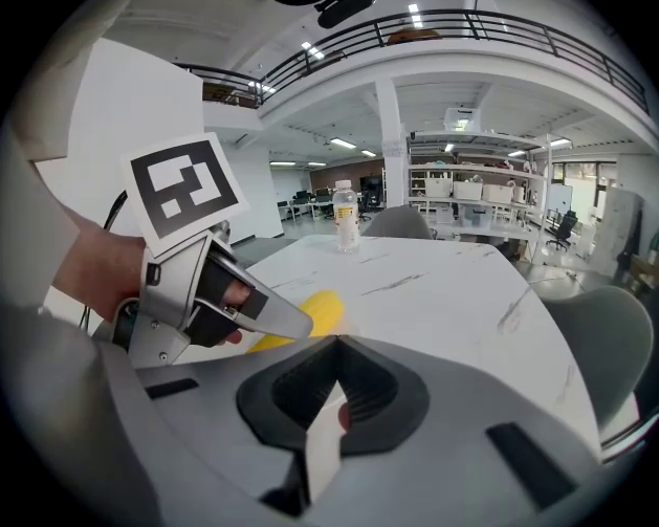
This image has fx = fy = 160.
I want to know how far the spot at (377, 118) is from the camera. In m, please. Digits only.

2.775

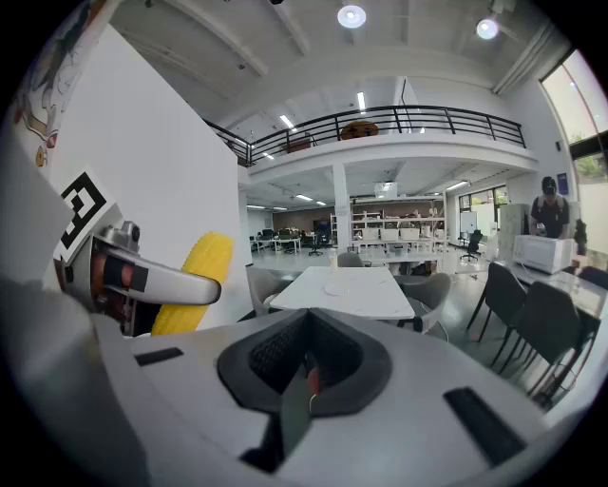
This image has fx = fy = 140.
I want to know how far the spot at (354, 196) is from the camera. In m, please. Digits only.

6.083

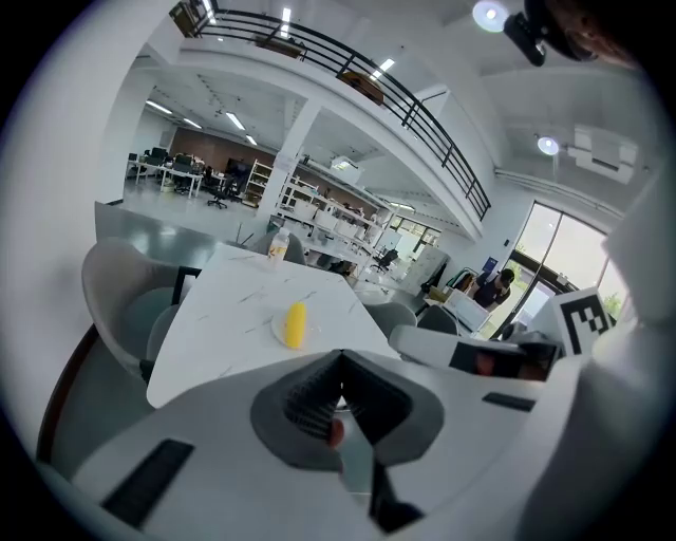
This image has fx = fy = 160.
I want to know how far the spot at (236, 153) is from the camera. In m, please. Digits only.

4.420

